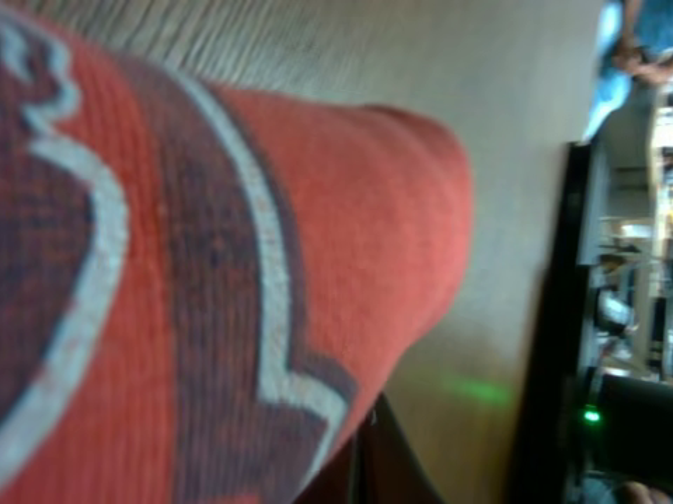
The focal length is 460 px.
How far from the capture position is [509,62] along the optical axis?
0.718 feet

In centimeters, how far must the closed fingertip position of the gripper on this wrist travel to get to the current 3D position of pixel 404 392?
6.9

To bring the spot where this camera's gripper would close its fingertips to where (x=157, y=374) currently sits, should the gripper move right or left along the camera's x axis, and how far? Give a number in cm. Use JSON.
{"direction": "left", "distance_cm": 2.4}

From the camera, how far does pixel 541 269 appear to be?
289mm

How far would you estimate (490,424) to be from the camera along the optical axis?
23.3 cm

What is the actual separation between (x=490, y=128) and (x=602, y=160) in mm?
187

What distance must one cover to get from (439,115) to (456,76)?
0.88 inches

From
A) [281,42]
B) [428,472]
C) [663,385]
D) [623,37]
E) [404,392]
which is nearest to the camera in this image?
[281,42]

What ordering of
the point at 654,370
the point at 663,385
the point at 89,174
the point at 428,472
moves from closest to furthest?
the point at 89,174 < the point at 428,472 < the point at 663,385 < the point at 654,370

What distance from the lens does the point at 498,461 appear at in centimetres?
24.7

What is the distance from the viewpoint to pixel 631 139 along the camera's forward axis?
2.240 meters

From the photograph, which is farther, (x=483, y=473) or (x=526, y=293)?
(x=526, y=293)

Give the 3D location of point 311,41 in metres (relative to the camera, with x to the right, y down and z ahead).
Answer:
(-0.006, -0.050, 0.109)

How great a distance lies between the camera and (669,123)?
7.082ft

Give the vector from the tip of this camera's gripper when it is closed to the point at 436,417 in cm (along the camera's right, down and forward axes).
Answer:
(3.6, 3.4, 8.8)

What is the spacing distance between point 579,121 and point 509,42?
0.174m

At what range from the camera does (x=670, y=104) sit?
212.6 centimetres

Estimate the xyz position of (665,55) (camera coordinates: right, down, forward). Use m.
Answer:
(1.358, -0.815, 1.781)

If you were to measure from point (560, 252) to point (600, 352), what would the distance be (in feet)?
0.236

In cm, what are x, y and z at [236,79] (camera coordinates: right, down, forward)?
(-2.0, -3.5, 9.3)

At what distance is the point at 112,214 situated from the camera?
0.049 m

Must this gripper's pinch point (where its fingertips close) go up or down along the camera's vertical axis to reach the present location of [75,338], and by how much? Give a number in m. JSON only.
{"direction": "up", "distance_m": 0.025}

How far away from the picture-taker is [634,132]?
219.1cm

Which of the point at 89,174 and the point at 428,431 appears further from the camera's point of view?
the point at 428,431

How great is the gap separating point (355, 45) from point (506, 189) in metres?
0.137
